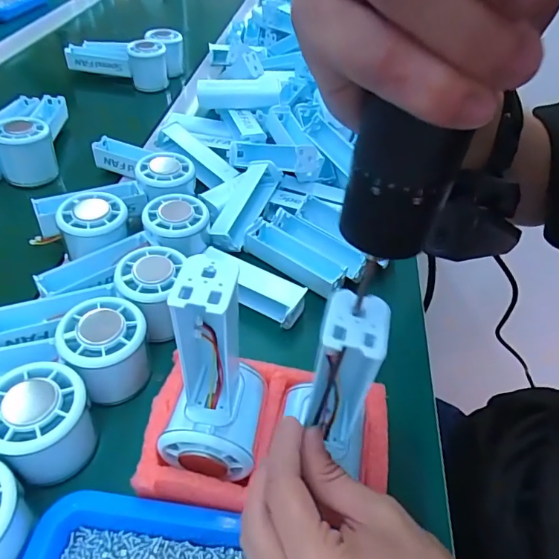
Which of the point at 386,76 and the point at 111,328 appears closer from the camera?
the point at 386,76

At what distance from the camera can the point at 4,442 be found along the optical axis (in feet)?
0.800

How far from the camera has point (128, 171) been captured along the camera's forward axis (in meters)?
0.512

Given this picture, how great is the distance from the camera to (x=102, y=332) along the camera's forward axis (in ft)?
0.970

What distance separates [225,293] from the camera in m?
0.191

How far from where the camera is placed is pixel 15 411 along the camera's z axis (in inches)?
10.02

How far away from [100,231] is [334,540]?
294mm

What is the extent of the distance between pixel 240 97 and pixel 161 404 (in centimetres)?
39.5

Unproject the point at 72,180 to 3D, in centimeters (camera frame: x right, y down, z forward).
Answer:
(-29.7, -14.3, 63.8)

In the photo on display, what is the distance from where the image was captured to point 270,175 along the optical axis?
468 millimetres

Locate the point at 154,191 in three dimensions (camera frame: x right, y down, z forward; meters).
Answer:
(-0.120, -0.085, 0.428)

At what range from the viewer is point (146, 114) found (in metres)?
0.792

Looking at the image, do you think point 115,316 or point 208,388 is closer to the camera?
point 208,388

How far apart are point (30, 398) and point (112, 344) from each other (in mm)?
56

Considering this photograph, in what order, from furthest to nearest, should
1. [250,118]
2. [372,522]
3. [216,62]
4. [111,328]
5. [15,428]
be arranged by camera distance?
[216,62] > [250,118] > [111,328] > [15,428] > [372,522]

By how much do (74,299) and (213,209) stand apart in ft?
0.562

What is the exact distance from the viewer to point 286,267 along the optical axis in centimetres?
43.0

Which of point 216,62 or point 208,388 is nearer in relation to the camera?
point 208,388

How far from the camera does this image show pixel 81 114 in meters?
0.802

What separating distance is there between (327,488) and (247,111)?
0.460m

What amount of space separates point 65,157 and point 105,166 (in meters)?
0.150

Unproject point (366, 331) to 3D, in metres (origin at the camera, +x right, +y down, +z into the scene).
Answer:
(0.036, 0.021, 0.188)

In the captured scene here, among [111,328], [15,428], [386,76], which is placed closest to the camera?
[386,76]
